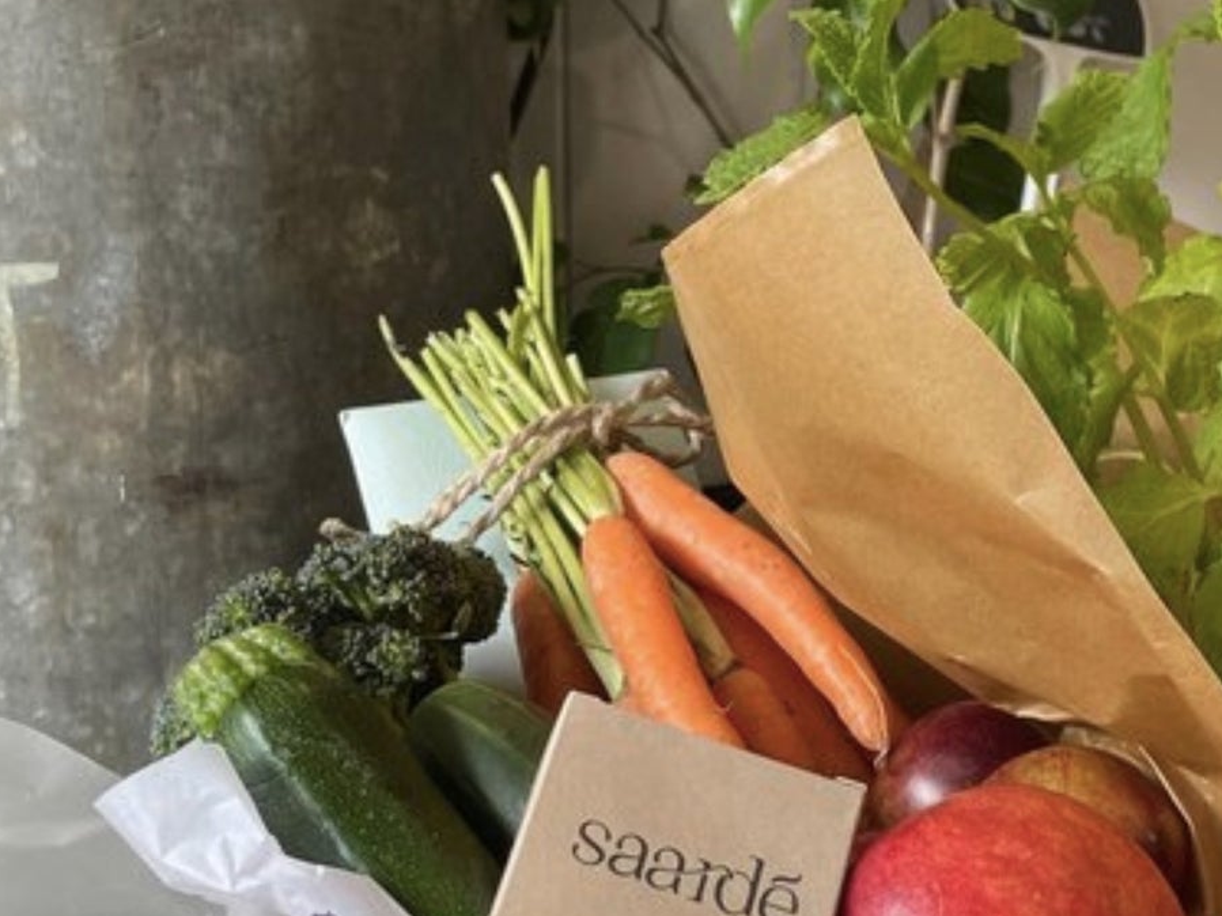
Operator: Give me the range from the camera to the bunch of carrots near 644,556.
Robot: Approximately 1125 mm.
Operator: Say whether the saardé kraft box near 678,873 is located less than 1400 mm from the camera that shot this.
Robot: Yes.
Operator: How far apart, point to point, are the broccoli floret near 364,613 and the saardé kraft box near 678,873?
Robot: Approximately 169 mm.
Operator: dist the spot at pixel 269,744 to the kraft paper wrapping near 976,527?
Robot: Approximately 183 mm.
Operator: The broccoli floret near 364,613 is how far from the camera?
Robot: Approximately 1088 mm.
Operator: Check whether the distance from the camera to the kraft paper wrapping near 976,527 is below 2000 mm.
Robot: Yes.
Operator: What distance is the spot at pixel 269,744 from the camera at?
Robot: Approximately 1030 mm.
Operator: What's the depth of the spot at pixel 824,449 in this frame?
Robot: Approximately 1005 mm.
